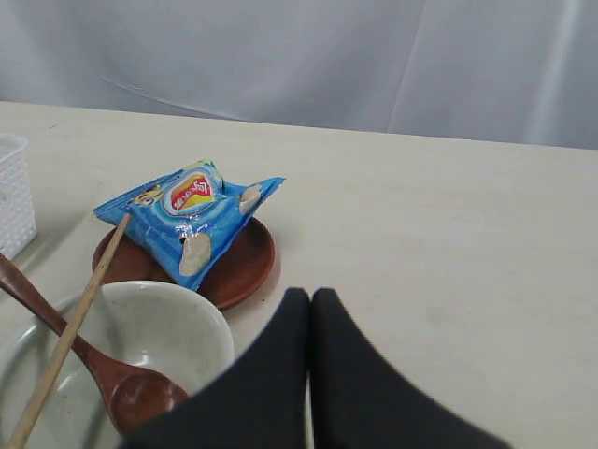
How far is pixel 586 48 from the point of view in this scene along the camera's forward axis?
0.796 meters

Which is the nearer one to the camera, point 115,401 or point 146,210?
point 115,401

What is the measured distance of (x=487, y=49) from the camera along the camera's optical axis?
805mm

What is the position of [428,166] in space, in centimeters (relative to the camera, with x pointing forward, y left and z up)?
(59.8, -16.8, 5.0)

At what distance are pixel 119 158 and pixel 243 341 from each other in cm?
32.9

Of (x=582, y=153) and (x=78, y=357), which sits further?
(x=582, y=153)

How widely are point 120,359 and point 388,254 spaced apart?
250mm

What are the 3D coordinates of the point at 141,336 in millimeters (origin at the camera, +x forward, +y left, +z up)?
(316, 107, -89)

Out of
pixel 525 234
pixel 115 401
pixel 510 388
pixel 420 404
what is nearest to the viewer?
pixel 420 404

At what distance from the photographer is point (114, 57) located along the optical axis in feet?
2.960

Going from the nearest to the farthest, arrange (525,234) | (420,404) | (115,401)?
1. (420,404)
2. (115,401)
3. (525,234)

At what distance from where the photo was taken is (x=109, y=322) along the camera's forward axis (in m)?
0.309

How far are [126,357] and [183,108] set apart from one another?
0.719 metres

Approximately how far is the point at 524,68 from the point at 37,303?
2.741 ft

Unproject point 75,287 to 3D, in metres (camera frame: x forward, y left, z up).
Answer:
(0.383, 0.184, -0.068)

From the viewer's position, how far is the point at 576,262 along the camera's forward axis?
45.0cm

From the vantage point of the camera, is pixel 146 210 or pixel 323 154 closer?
pixel 146 210

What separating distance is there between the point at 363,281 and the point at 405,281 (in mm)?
38

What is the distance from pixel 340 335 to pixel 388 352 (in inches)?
10.84

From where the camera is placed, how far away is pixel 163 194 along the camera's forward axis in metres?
0.398

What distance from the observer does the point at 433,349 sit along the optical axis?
1.151 feet

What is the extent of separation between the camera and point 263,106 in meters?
0.938

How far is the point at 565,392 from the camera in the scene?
32.6 centimetres
